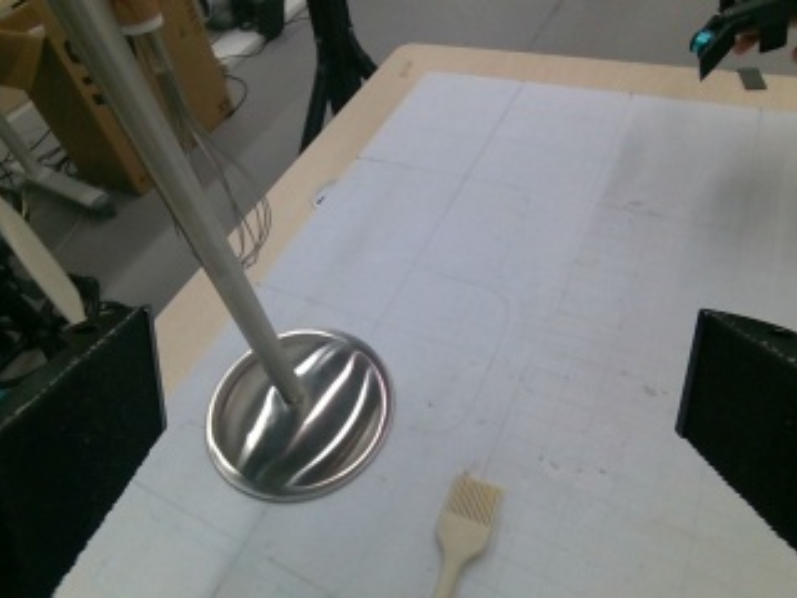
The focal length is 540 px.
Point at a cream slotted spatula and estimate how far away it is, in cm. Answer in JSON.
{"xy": [469, 509], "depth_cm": 34.9}
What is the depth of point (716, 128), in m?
0.552
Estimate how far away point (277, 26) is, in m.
2.285
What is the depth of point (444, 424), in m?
0.392
